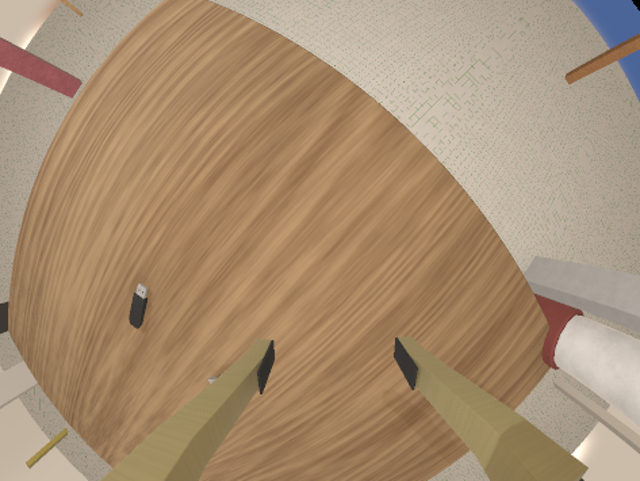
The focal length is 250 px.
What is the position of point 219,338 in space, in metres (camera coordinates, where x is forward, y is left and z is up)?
(0.217, 0.097, -0.094)

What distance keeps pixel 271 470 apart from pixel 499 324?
13.39 inches

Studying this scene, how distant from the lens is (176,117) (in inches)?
8.02

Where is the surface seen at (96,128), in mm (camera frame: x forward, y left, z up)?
(202, 277, 144)

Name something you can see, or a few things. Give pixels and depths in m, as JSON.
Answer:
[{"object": "plug", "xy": [138, 306], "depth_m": 0.207}]

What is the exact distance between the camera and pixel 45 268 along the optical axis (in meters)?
0.212

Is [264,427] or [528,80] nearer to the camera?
[264,427]

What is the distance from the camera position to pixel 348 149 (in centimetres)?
20.7

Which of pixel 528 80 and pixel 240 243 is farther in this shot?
pixel 528 80

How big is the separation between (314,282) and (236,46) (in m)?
0.255

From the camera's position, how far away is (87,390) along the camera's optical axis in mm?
224

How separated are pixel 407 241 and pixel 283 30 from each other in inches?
49.56

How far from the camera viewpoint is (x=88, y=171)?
0.205 meters

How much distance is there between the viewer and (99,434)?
231 millimetres

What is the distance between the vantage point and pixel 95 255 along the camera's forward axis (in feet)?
0.694

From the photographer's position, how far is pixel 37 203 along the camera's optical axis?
20.6cm

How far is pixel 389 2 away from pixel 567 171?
4.651ft
